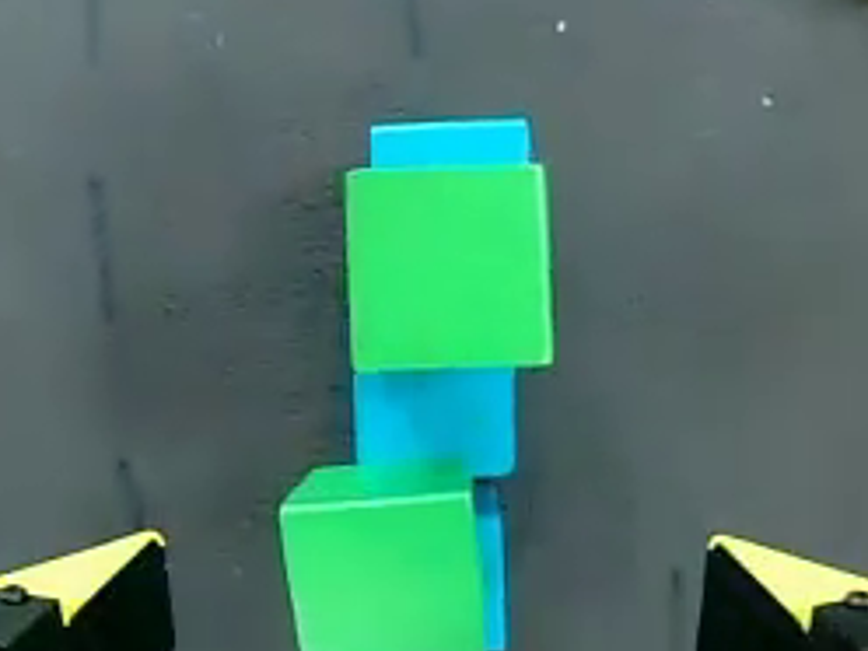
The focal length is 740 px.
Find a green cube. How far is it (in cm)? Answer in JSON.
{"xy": [449, 278], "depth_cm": 10.9}
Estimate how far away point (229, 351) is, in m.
0.168
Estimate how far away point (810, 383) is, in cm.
16.3
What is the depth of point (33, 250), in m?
0.171
